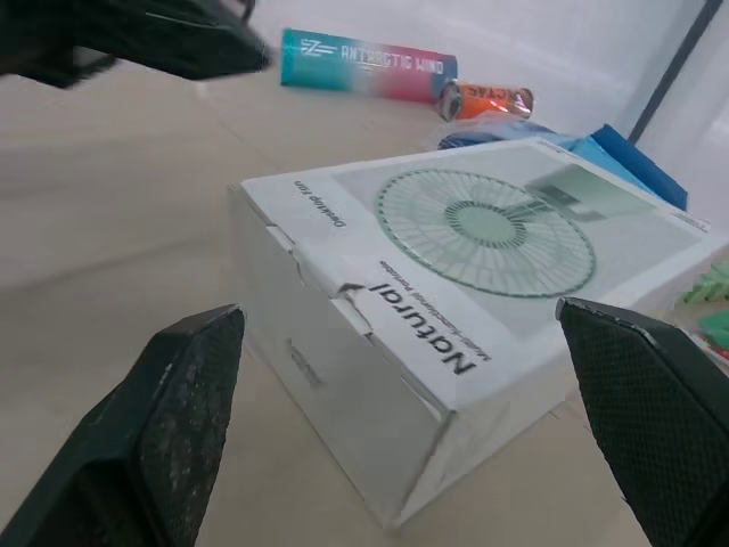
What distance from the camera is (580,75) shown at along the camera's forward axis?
2.108 ft

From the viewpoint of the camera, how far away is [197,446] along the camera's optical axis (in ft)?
0.235

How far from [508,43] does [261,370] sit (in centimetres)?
69.8

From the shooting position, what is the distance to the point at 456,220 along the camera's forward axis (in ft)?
0.686

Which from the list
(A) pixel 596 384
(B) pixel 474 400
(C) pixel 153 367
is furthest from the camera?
(B) pixel 474 400

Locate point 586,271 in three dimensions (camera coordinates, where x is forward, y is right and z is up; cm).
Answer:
(19.3, 9.5, 0.2)

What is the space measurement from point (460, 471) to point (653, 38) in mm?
636

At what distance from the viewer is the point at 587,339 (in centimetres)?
9.1

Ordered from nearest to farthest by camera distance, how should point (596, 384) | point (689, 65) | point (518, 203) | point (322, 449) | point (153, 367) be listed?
1. point (153, 367)
2. point (596, 384)
3. point (322, 449)
4. point (518, 203)
5. point (689, 65)

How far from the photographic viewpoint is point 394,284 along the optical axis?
16.4cm

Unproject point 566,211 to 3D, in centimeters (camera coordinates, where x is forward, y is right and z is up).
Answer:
(23.8, 10.7, 3.5)

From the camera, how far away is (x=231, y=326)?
9.2 cm

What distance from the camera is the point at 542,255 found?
0.197 metres

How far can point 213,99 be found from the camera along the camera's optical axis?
0.486 m

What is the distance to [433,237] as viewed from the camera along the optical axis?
193mm

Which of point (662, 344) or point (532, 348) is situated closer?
point (662, 344)

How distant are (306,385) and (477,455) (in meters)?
0.077

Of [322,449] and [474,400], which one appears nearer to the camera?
[474,400]

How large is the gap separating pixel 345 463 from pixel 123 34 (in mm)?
178

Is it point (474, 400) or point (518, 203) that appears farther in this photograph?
point (518, 203)

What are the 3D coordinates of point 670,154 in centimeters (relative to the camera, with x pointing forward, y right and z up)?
(58.8, 40.3, 16.3)

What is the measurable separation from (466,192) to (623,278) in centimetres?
8.6

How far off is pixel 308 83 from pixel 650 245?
1.520 feet
